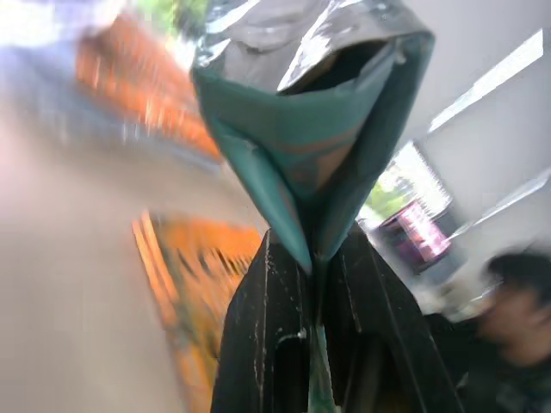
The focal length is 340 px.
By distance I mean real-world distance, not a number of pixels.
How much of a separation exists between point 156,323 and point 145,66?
241 mm

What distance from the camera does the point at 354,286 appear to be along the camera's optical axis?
6.3cm

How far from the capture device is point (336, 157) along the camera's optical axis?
6.1 cm

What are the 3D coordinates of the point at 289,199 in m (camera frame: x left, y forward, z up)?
(-0.003, 0.066, 0.002)

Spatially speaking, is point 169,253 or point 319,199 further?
point 169,253

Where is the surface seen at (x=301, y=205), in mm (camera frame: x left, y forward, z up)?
(-5, 68, 0)

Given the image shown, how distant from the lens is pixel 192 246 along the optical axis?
0.928 ft

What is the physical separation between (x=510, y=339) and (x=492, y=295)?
11.2 centimetres

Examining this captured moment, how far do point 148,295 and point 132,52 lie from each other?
0.738 feet

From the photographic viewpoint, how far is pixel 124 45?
0.309 meters

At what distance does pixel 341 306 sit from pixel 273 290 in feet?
0.042

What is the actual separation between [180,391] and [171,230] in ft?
0.433

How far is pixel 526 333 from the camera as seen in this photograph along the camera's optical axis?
0.841 meters

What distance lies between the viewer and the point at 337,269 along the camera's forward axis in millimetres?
66

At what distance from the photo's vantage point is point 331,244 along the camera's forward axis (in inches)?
2.63

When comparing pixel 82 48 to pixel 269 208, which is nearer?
pixel 269 208

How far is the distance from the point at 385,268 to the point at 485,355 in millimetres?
1064

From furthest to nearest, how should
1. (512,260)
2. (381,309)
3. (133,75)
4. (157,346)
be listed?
1. (512,260)
2. (133,75)
3. (157,346)
4. (381,309)

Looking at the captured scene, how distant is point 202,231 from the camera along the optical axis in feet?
1.012

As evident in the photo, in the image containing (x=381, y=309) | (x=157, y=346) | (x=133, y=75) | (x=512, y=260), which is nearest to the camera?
(x=381, y=309)

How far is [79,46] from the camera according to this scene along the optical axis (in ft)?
0.927

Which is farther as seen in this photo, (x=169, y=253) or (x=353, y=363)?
(x=169, y=253)

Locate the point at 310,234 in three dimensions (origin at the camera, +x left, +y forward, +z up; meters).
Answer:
(-0.007, 0.070, -0.006)
